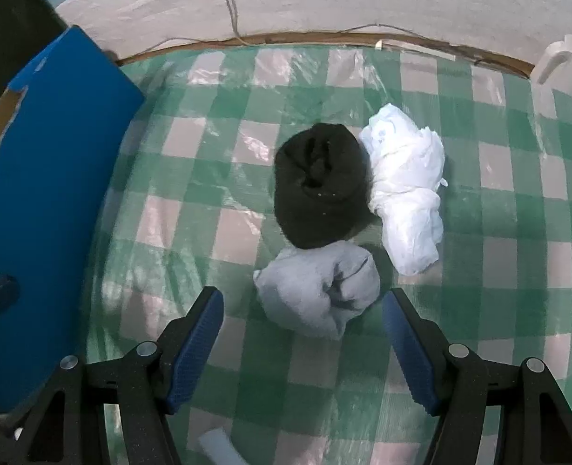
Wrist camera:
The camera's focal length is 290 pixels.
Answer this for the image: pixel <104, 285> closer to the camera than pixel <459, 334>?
Nope

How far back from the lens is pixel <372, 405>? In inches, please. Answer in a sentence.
That's 5.7 inches.

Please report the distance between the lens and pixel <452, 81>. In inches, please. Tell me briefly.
Maybe 6.7 inches.

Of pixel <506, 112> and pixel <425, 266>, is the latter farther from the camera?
Nope

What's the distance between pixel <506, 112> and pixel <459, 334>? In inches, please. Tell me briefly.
About 6.7 inches apart.

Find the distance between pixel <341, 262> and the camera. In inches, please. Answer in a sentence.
I'd say 5.5 inches.

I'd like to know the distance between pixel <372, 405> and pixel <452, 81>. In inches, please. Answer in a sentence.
That's roughly 9.2 inches.

